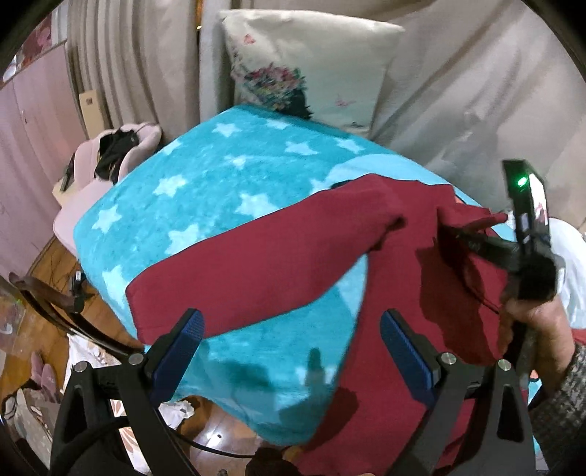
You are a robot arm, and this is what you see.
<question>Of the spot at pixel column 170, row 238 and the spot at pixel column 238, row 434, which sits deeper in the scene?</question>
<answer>The spot at pixel column 238, row 434.</answer>
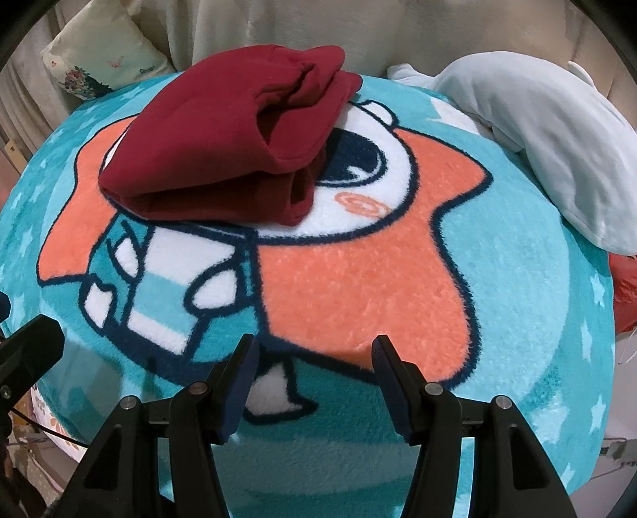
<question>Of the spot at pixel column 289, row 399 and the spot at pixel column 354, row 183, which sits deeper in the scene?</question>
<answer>The spot at pixel column 354, row 183.</answer>
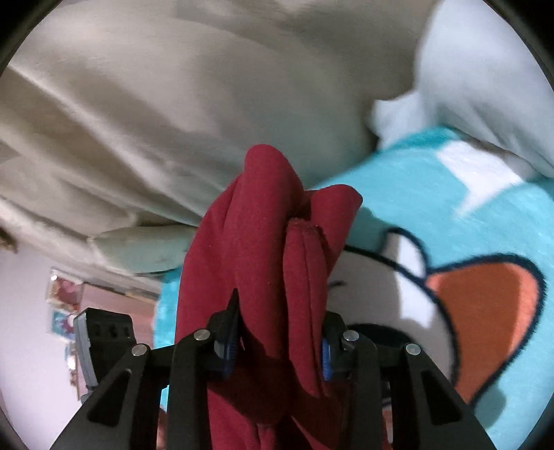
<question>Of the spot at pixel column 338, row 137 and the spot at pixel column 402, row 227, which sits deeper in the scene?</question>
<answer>The spot at pixel column 338, row 137.</answer>
